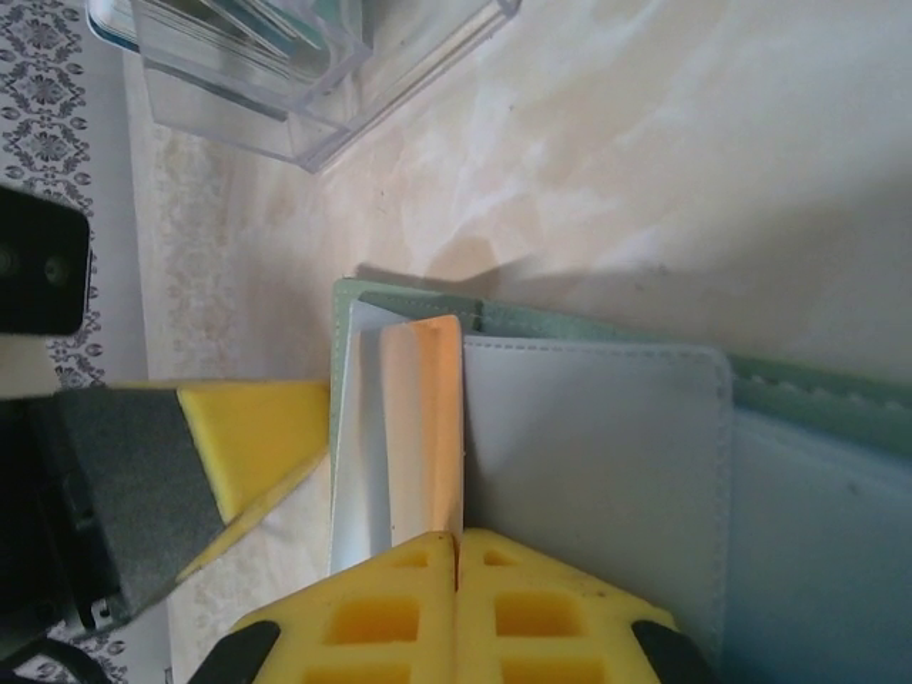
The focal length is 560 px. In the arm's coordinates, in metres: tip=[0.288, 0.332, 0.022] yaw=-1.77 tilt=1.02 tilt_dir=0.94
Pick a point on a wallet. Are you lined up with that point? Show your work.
Wallet: pixel (730, 488)
Going straight down, the gripper lands at: (523, 539)
Error right in the picture ~ 0.041 m
Error up in the picture ~ 0.023 m
Picture right, in the arm's axes = (cos(yaw), sin(yaw)) = (cos(-1.77), sin(-1.77)) = (-0.198, -0.980)
Picture up, in the arm's axes = (-sin(yaw), cos(yaw)) = (0.980, -0.198)
Move = error right * picture right + error up * picture up = 0.041 * (-0.198, -0.980) + 0.023 * (0.980, -0.198) = (0.014, -0.045) m
New position = tip + move = (0.288, 0.332) + (0.014, -0.045) = (0.302, 0.287) m
Length of the move = sqrt(0.014**2 + (-0.045)**2) = 0.047 m
Lined up (within 0.02 m)? 0.047 >= 0.02, so no
